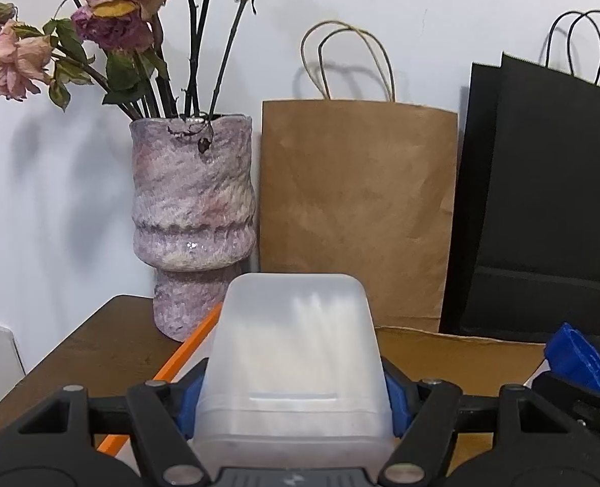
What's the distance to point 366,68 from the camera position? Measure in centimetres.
About 39.5 centimetres
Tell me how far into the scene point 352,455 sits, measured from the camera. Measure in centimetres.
About 9.3 centimetres
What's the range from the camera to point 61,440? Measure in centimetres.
About 5.8 centimetres
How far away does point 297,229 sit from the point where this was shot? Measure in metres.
About 0.404 metres
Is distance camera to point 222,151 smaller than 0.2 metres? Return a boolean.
False
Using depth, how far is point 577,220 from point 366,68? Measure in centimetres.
About 28.0 centimetres
